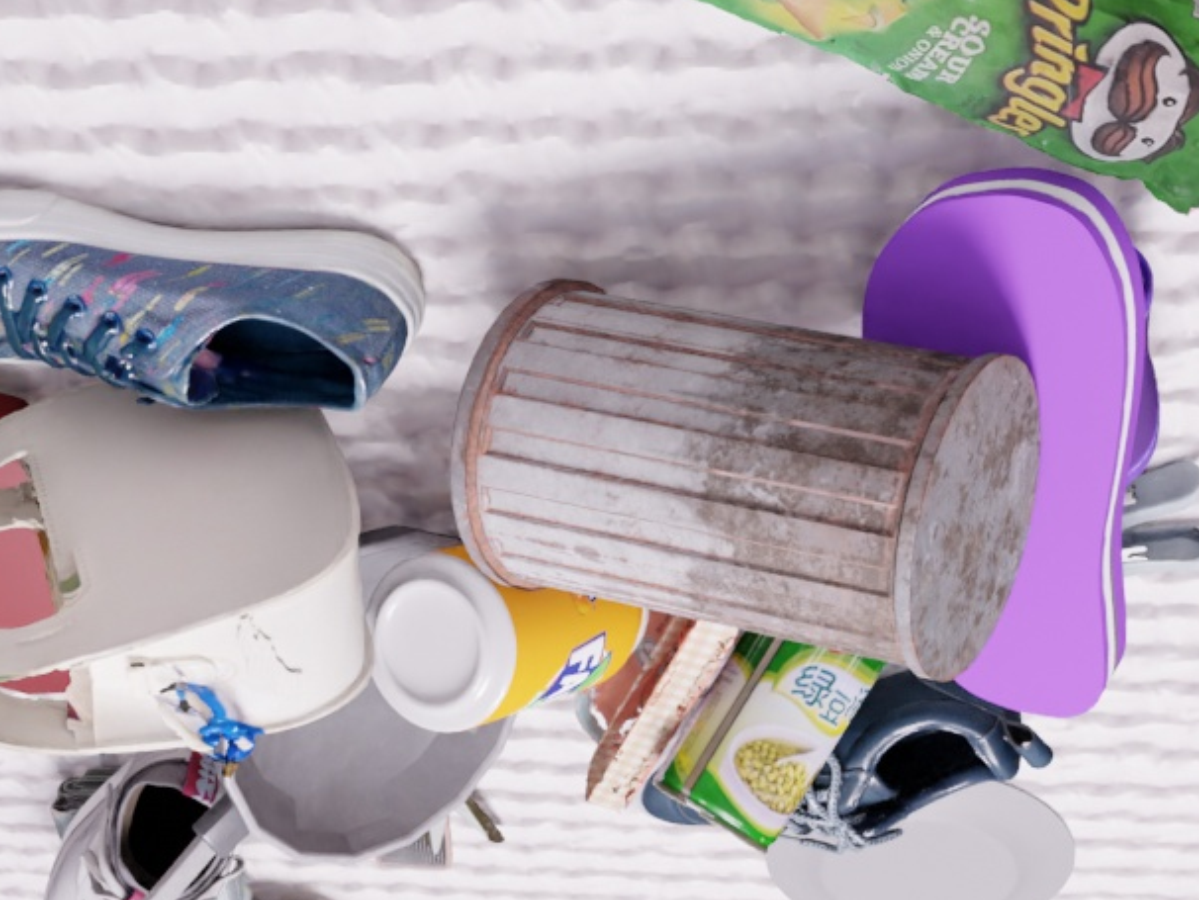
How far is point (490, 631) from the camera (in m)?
0.795
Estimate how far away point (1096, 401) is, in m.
0.710
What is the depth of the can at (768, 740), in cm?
88.1
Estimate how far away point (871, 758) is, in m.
0.901
